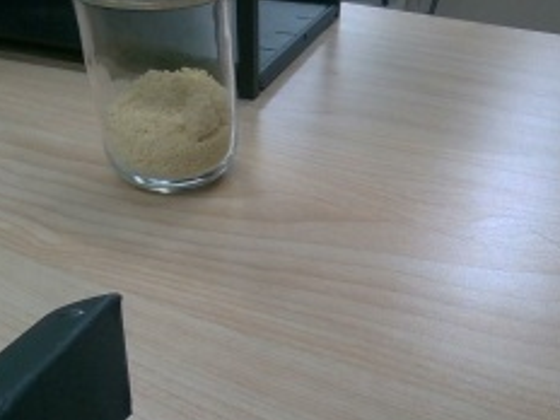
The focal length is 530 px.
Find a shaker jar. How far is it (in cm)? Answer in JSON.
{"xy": [155, 42], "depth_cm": 19.2}
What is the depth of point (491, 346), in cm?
17.7
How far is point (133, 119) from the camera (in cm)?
21.3
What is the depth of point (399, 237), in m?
0.221
